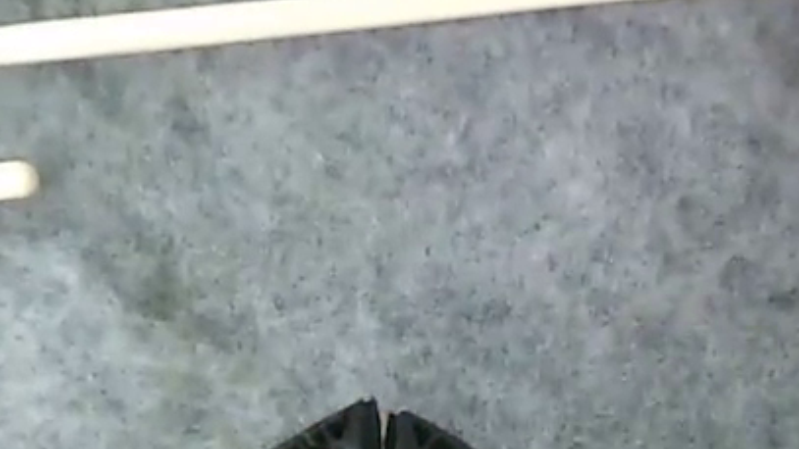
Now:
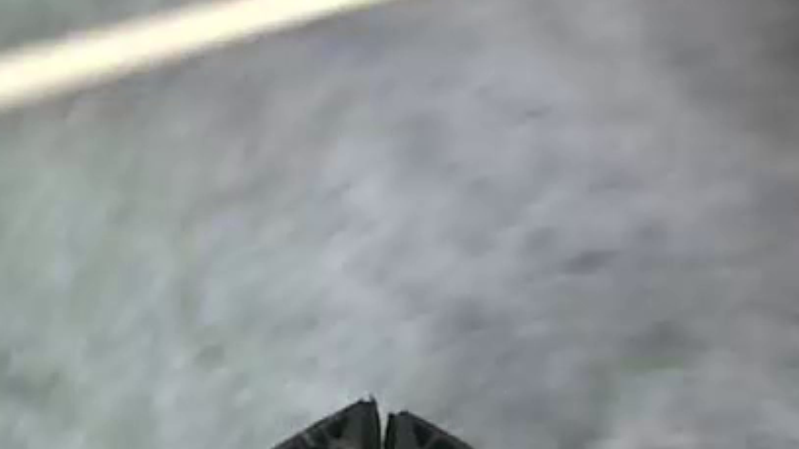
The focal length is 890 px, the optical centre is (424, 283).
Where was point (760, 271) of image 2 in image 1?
out of view
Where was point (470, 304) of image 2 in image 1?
[659, 322]
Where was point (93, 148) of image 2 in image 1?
[317, 102]
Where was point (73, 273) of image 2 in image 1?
[276, 223]
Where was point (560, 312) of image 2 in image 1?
[748, 345]
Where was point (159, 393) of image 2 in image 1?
[339, 356]
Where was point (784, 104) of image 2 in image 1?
out of view
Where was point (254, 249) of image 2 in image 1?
[455, 230]
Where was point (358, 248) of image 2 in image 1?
[558, 245]
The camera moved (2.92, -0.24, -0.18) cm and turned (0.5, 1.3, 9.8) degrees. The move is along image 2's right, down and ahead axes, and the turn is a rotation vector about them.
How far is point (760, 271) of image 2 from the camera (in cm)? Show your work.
Match in image 1: out of view, so can't triangulate
Depth ≈ 16.0 cm
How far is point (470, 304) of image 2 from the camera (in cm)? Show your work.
Match in image 1: (659, 322)
Lens distortion: small
With the camera's turn undone = (659, 322) rotated by (-0.5, -1.3, -9.8) degrees = (642, 291)
Parallax in x = 642 - 470 = 172 px
Pixels from centre = 642 - 424 = 218 px
Depth = (focal length × move right - pixels from centre × move ahead) / parallax = (890 × 2.92 - 218 × (-0.18)) / 172 = (2598.8 - (-39.24)) / 172 = 2638.04 / 172 = 15.3 cm
